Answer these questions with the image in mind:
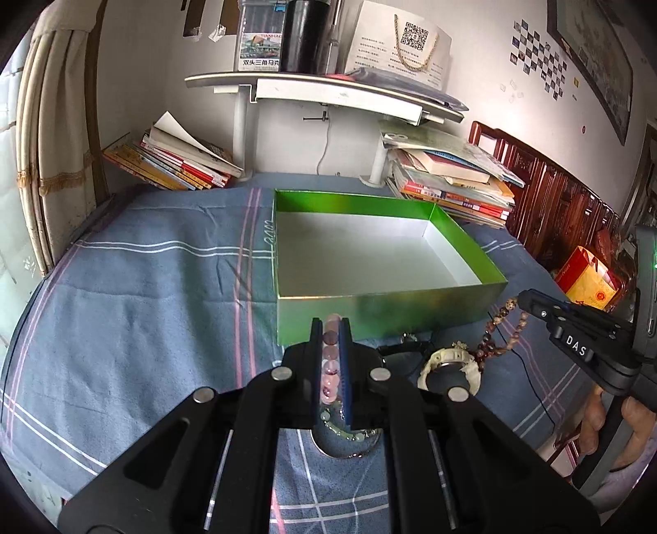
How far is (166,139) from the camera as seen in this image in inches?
13.90

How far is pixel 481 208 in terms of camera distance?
0.523m

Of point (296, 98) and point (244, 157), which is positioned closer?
point (296, 98)

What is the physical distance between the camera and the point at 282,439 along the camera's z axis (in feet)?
0.546

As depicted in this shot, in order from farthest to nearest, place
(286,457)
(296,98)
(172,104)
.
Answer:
(172,104) > (296,98) > (286,457)

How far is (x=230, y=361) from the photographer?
21.5cm

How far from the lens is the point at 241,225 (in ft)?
1.279

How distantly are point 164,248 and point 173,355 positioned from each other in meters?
0.179

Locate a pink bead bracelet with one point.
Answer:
[330, 362]

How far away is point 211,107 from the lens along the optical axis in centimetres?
48.0

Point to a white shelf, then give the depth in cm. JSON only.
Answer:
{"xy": [328, 90], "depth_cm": 28.6}

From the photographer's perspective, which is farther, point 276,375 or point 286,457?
point 286,457

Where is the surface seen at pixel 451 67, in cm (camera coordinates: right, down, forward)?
(35.2, -55.4, 49.9)

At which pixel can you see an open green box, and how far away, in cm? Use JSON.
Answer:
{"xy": [386, 308], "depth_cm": 22.6}

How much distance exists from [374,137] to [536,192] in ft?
2.688

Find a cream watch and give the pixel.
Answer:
[449, 365]

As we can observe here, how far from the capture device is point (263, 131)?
1.835ft

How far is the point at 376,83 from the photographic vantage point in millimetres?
335

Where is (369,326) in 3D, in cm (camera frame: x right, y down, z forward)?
(4.1, 6.4, 24.1)

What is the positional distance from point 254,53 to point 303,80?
0.167 metres

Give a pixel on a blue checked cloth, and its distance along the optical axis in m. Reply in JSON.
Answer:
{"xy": [143, 296], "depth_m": 0.248}

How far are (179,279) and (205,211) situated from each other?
7.18 inches
